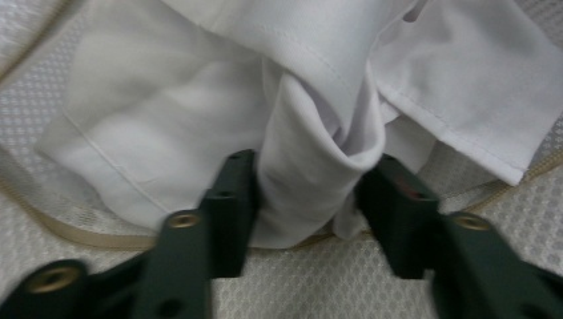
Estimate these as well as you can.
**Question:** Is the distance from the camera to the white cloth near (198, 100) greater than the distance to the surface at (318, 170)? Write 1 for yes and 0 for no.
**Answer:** 1

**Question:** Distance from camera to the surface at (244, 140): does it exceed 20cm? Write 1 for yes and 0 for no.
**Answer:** 0

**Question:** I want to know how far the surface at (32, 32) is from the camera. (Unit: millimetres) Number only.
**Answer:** 198

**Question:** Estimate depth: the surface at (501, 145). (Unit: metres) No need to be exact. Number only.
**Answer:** 0.12

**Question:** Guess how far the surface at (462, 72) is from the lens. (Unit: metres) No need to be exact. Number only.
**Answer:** 0.13

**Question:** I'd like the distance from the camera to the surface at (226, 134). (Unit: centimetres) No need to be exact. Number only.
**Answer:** 12

